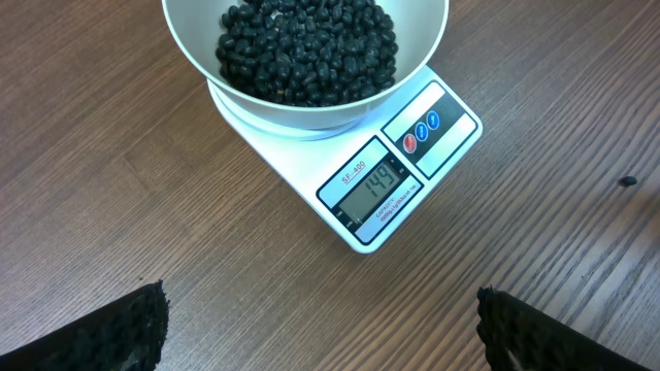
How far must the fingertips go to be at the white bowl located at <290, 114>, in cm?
My estimate: 11.9 cm.
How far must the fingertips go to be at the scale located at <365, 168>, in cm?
My estimate: 17.0 cm.
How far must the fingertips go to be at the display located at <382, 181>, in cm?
My estimate: 17.1 cm.
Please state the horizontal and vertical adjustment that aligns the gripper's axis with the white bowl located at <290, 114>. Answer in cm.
Move the gripper 2.2 cm left and 2.6 cm up.
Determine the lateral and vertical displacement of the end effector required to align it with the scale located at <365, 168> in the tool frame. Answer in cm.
Aligning the claw with the scale located at <365, 168> in gripper coordinates takes 2.7 cm right and 2.8 cm down.
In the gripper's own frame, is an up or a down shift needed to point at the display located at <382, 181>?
In gripper coordinates, the vertical direction toward the display located at <382, 181> is down.
